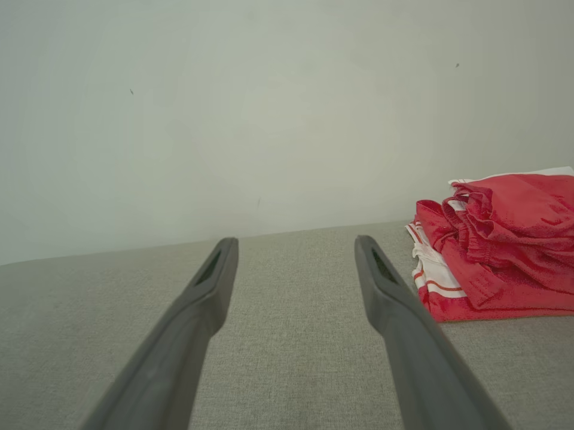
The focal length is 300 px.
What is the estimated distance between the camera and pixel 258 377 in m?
0.223

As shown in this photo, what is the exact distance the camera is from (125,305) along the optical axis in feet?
1.119

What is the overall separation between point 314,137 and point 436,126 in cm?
22.2

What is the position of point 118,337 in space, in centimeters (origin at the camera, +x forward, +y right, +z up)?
(29.3, -16.9, -12.3)

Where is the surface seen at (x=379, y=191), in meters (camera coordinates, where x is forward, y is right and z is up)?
(0.582, 0.185, 0.047)

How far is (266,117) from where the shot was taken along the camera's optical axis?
563 millimetres

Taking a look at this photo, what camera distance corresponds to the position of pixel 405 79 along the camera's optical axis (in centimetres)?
50.5

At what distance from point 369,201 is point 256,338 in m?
0.410

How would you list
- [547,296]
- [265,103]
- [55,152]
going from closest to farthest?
[547,296]
[265,103]
[55,152]

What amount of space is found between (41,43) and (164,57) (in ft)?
0.790

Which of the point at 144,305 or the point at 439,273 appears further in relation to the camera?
the point at 144,305

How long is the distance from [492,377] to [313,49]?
52.1 centimetres

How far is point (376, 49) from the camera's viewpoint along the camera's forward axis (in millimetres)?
497

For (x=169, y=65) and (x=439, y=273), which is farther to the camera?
(x=169, y=65)

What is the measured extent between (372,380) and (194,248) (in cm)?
34.9

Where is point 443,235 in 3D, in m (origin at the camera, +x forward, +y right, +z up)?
(0.316, 0.175, -0.023)

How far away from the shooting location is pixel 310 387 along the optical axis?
0.208 metres

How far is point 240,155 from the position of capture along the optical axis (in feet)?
1.952

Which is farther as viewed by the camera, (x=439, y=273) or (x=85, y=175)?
(x=85, y=175)

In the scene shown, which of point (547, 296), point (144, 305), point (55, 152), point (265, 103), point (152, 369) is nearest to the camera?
point (152, 369)

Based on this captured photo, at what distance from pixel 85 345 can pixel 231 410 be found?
0.182 m

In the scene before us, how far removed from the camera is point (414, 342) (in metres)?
0.067

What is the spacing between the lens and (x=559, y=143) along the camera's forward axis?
1.637ft
